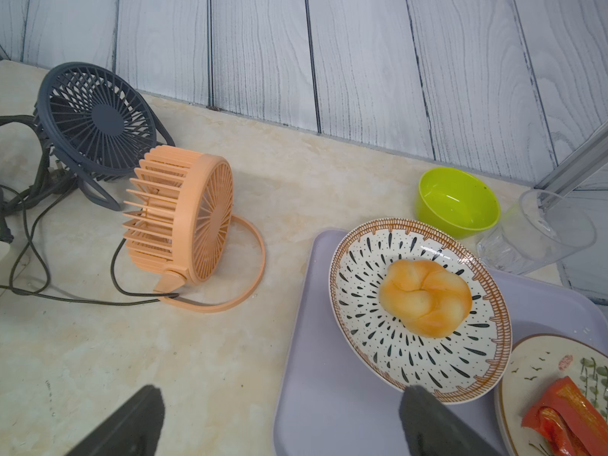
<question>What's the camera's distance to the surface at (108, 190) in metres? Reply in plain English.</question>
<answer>Measured from the camera, the surface at (108, 190) is 0.36 m away.</answer>
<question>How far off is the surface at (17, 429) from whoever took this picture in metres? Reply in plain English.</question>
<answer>From the viewpoint of this photo, the surface at (17, 429) is 0.20 m away.</answer>
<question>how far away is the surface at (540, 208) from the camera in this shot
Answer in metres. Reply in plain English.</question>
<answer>From the look of it, the surface at (540, 208) is 0.35 m from the camera.</answer>
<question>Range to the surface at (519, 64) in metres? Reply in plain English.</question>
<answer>Measured from the camera, the surface at (519, 64) is 0.40 m away.</answer>
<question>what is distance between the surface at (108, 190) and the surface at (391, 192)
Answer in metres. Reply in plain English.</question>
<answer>The distance of the surface at (108, 190) from the surface at (391, 192) is about 0.44 m.</answer>
